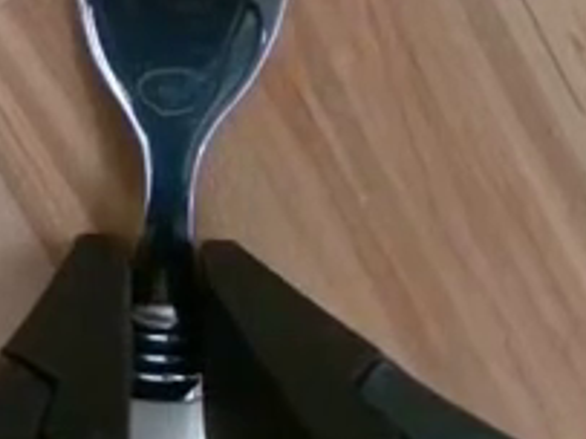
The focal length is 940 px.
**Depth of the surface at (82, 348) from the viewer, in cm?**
7.5

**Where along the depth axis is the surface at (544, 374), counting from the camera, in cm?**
11.4

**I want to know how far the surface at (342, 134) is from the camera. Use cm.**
10.2

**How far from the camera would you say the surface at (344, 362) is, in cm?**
7.7

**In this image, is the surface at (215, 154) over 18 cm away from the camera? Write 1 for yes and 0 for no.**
0

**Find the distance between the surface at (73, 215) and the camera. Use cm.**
9.9

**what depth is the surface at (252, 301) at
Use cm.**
8.8

